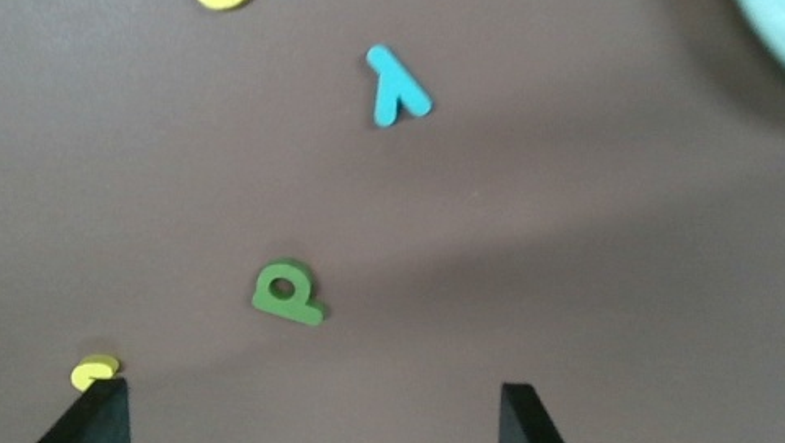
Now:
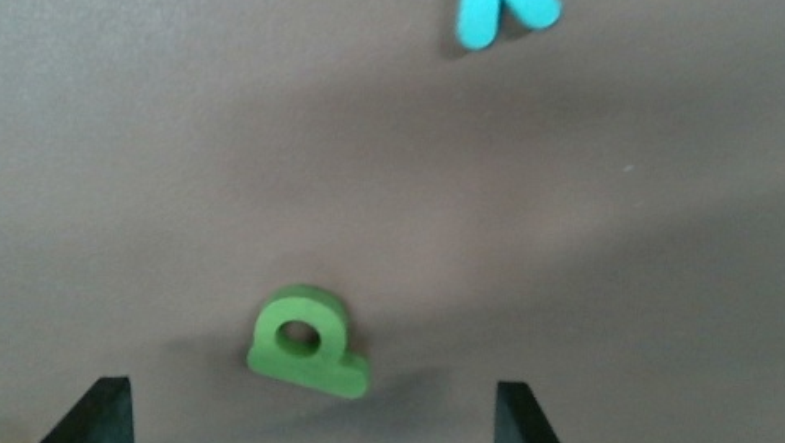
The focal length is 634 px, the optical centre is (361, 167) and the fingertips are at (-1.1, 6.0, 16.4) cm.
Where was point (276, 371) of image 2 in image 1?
[269, 308]
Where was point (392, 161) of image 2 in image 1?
[338, 187]
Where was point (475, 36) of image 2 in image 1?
[384, 119]
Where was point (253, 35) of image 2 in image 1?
[260, 114]
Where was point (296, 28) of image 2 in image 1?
[283, 112]
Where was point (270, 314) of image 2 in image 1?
[265, 274]
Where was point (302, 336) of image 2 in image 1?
[284, 287]
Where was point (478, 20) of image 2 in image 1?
[386, 111]
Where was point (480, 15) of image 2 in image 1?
[386, 108]
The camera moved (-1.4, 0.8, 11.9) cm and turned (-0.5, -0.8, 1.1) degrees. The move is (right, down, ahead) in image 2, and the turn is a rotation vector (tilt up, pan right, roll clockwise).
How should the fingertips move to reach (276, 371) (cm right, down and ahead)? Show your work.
Same point in image 1: (269, 308)
Lens distortion: small
Corrected for the turn = (269, 308) rotated by (0.5, 0.8, -1.1) degrees = (281, 304)
Disparity in y = 304 - 371 = -67 px
Pixels from centre = 304 - 167 = 137 px
Depth = (focal length * move down - pixels from centre * move ahead) / disparity = (634 * 0.8 - 137 * 11.9) / (-67) = (507.2 - 1630.3) / (-67) = -1123.1 / (-67) = 16.8 cm
Right of the camera = (x - centre x) * depth / focal length = (276 - 361) * 16.8 / 634 = -2.3 cm
Down from the camera = (y - centre y) * depth / focal length = (371 - 167) * 16.8 / 634 = 5.4 cm
Offset = (right, down, depth) - fingertips = (-2.3, 5.4, 16.8) - (-1.1, 6.0, 16.4) = (-1.2, -0.6, 0.4) cm
Between the fingers? yes
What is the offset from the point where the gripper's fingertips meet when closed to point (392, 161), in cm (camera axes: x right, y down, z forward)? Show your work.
Same point in image 1: (338, 187)
Lens distortion: small
Corrected for the turn = (338, 187) rotated by (0.5, 0.8, -1.1) degrees = (347, 182)
Disparity in x = 347 - 392 = -45 px
Pixels from centre = 347 - 361 = -14 px
Depth = (focal length * move right - pixels from centre * move ahead) / disparity = (634 * (-1.4) - (-14) * 11.9) / (-45) = (-887.6 - (-166.6)) / (-45) = -721 / (-45) = 16.0 cm
Right of the camera = (x - centre x) * depth / focal length = (392 - 361) * 16.0 / 634 = 0.8 cm
Down from the camera = (y - centre y) * depth / focal length = (161 - 167) * 16.0 / 634 = -0.2 cm
Offset = (right, down, depth) - fingertips = (0.8, -0.2, 16.0) - (-1.1, 6.0, 16.4) = (1.9, -6.2, -0.4) cm
Between the fingers? no
